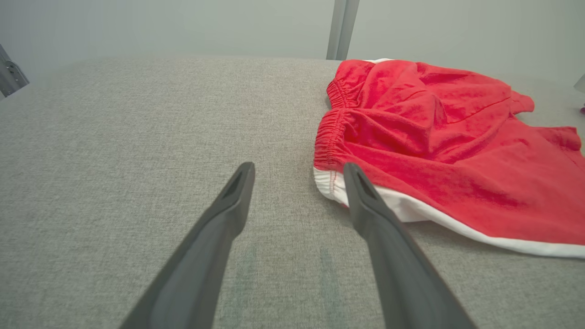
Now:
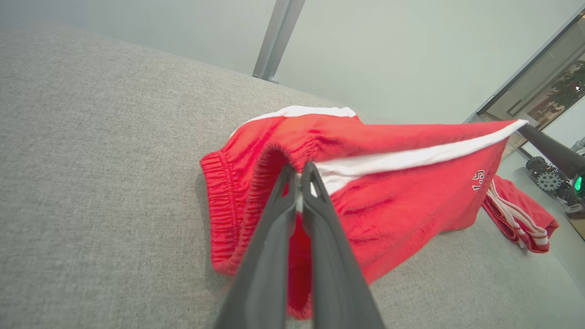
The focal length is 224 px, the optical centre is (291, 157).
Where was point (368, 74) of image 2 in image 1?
[448, 35]
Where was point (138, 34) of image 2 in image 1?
[230, 56]
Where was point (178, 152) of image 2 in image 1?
[281, 111]
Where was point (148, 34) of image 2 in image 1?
[237, 54]
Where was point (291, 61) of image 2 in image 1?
[359, 44]
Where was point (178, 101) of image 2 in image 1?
[273, 81]
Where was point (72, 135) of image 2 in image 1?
[214, 108]
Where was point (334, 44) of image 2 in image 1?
[402, 13]
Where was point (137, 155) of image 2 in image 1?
[255, 115]
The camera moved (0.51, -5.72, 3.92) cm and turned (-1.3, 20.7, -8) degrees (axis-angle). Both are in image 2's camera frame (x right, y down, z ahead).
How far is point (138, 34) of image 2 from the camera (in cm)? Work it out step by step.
In image 1: (230, 56)
Lens distortion: too large to triangulate
Depth by eye: about 48.1 cm
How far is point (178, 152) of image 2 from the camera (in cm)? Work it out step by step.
In image 1: (281, 111)
Lens distortion: small
Without the rotation = (281, 111) rotated by (1.3, -20.7, 8) degrees = (203, 95)
Shift in y = 95 - 152 = -57 px
Pixels from centre = 95 - 157 = -62 px
Depth = (focal length * move down - pixels from centre * move ahead) / shift = (224 * (-5.72) - (-62) * 3.92) / (-57) = (-1281.28 - (-243.04)) / (-57) = -1038.24 / (-57) = 18.2 cm
